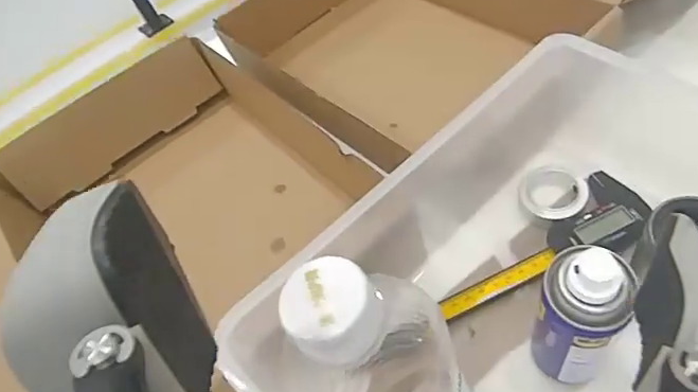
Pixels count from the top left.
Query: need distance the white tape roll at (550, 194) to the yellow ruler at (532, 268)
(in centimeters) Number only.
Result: 6.5
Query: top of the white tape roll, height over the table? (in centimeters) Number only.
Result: 1.6
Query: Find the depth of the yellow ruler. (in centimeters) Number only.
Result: 34.1
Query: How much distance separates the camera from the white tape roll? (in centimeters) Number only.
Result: 37.8
